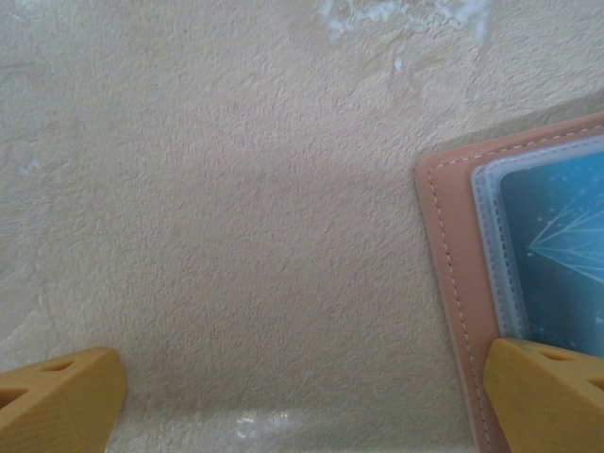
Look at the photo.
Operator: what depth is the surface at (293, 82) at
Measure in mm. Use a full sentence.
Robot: The distance from the camera to the surface at (293, 82) is 91 millimetres.
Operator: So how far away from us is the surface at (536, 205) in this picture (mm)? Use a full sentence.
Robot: From the viewpoint of this photo, the surface at (536, 205) is 83 millimetres away.
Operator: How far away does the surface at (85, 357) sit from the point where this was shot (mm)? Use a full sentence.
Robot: The z-distance from the camera to the surface at (85, 357) is 84 millimetres.
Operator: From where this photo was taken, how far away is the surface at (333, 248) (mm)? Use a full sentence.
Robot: The surface at (333, 248) sits 93 millimetres from the camera.
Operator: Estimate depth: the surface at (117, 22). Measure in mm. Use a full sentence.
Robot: The camera is separated from the surface at (117, 22) by 90 millimetres.
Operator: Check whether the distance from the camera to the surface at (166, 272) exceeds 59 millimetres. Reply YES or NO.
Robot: YES
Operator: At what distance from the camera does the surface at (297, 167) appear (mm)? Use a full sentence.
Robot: The surface at (297, 167) has a depth from the camera of 92 millimetres.
